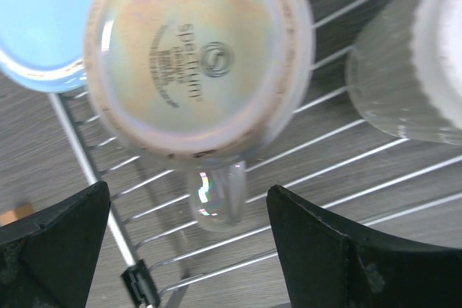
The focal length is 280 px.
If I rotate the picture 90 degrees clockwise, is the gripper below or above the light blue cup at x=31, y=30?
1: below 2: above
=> 1
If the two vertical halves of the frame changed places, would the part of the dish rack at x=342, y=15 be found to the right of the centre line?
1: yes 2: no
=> 2
